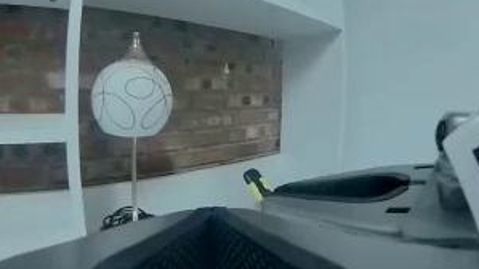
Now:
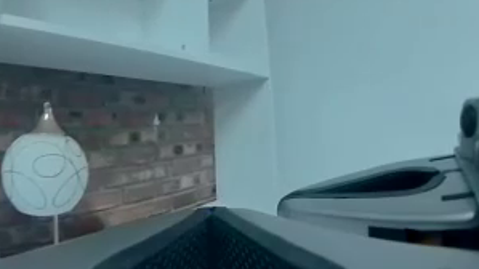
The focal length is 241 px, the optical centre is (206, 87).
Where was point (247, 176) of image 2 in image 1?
[315, 129]
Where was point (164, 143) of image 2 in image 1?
[233, 92]
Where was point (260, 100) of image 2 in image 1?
[332, 52]
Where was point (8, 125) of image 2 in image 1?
[90, 66]
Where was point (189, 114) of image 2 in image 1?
[258, 66]
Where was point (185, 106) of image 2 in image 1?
[253, 58]
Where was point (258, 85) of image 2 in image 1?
[330, 38]
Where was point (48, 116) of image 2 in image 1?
[137, 45]
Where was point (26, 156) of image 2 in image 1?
[118, 78]
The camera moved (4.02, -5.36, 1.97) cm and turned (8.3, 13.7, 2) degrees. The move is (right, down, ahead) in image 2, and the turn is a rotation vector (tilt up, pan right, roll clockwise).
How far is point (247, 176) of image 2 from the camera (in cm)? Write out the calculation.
Match in image 1: (315, 129)
Lens distortion: too large to triangulate
Depth: about 77.3 cm
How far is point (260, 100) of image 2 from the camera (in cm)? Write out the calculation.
Match in image 1: (332, 52)
Lens distortion: too large to triangulate
Depth: about 76.5 cm
